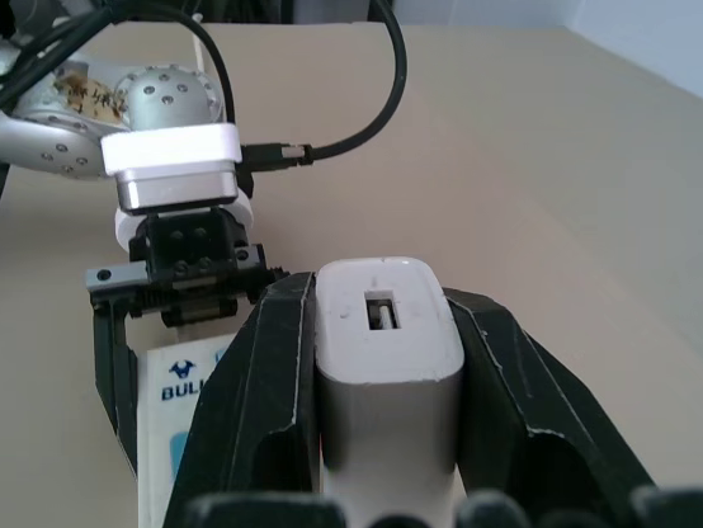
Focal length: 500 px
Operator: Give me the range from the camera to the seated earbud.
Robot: No seated earbud in view, so I can't say.
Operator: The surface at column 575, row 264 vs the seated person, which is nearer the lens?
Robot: I don't see any seated person in this image.
